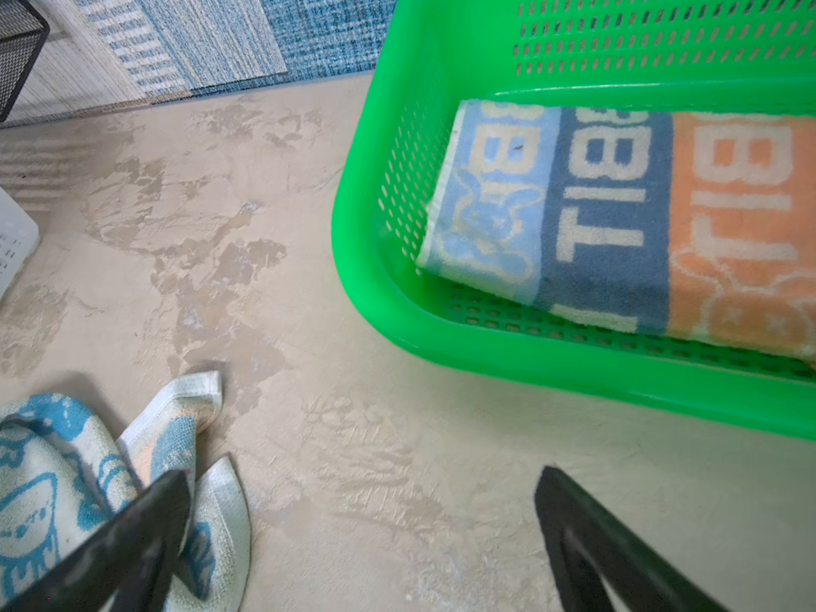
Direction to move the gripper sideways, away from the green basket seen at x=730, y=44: left.
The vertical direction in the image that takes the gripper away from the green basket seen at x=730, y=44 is down.
